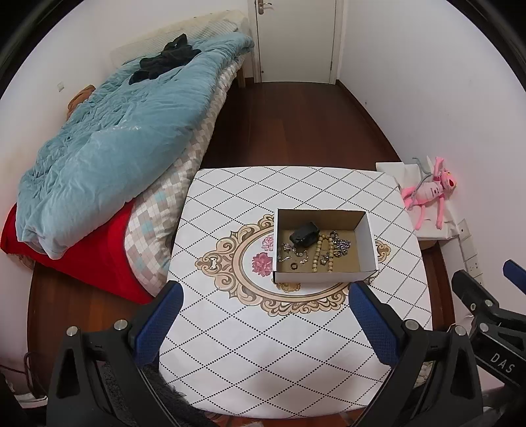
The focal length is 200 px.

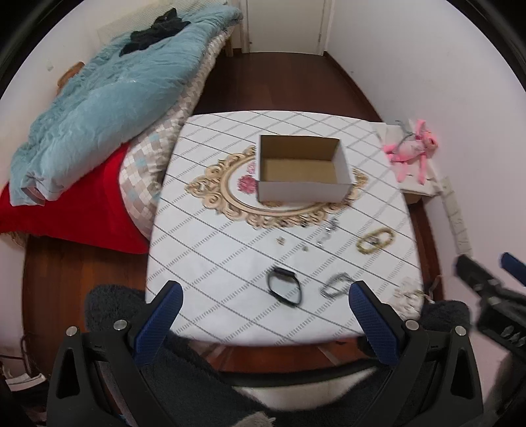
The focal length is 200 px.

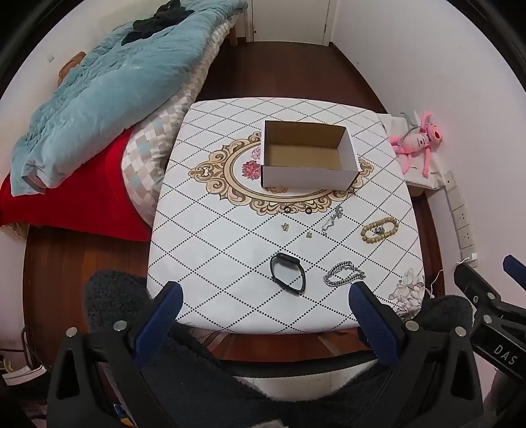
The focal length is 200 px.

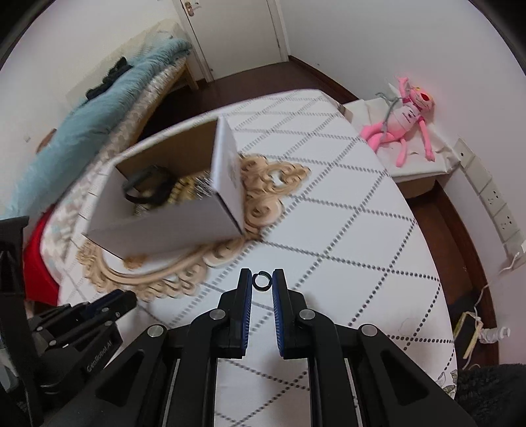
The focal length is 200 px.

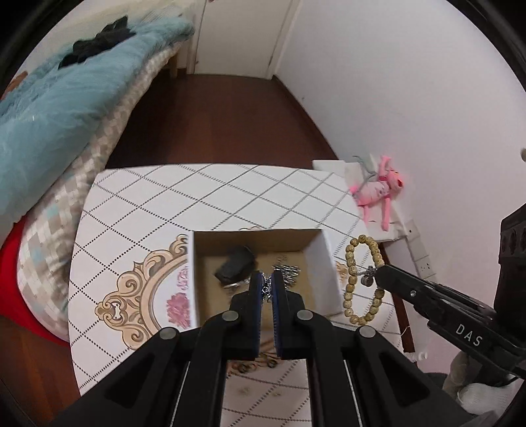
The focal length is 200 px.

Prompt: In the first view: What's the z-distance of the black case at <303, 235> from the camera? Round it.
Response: About 35 centimetres from the camera.

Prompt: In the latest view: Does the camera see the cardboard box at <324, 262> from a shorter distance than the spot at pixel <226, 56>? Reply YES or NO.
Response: YES

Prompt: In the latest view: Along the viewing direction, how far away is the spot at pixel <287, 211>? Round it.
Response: Roughly 36 centimetres.

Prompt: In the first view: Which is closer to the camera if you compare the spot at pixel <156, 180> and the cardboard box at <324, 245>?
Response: It looks like the cardboard box at <324, 245> is nearer.

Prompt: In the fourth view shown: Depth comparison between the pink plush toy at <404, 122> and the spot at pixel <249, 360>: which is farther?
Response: The pink plush toy at <404, 122> is more distant.

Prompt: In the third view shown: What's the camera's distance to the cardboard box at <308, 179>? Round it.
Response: Around 35 centimetres.

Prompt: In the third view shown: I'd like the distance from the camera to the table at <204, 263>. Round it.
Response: It's about 34 centimetres away.

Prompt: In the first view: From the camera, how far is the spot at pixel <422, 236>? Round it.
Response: Around 64 centimetres.

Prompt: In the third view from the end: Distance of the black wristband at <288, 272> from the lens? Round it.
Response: About 33 centimetres.

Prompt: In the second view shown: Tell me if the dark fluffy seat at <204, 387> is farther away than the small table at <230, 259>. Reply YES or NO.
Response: NO

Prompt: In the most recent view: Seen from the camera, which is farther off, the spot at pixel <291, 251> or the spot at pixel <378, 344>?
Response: The spot at pixel <291, 251> is farther.

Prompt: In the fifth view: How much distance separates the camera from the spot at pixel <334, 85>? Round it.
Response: 101 centimetres or so.

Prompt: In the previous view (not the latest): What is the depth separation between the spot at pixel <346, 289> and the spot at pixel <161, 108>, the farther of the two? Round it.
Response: Close to 154 centimetres.

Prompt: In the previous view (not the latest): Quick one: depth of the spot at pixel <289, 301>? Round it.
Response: Estimated at 8 centimetres.

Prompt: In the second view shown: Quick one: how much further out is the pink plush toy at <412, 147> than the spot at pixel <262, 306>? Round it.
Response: About 38 centimetres.

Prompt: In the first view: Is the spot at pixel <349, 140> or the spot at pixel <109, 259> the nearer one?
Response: The spot at pixel <109, 259> is closest.

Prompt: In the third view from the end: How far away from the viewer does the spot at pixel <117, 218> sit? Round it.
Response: About 46 centimetres from the camera.

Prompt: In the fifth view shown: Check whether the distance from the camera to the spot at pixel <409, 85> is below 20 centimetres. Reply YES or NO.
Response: NO

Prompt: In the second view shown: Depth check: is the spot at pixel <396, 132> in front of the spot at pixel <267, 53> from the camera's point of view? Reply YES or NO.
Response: YES

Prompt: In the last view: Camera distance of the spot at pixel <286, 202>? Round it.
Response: That's 37 centimetres.

